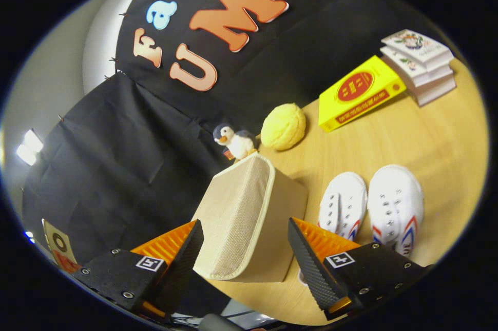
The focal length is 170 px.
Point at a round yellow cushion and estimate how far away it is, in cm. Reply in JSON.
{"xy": [285, 124], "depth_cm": 47.1}
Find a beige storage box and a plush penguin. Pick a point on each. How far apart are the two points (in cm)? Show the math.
Beige storage box: pixel (255, 191), depth ≈ 24.8 cm
Plush penguin: pixel (232, 139), depth ≈ 67.0 cm
Difference across the image ≈ 14.4 cm
Depth difference = 67.0 - 24.8 = 42.2 cm
Distance = sqrt(difference across the image^2 + depth difference^2) = sqrt(14.4^2 + 42.2^2) = 44.6 cm
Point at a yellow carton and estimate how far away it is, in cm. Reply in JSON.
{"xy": [371, 84], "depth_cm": 25.2}
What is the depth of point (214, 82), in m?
0.846
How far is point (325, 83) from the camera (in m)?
0.583
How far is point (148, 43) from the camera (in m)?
0.723
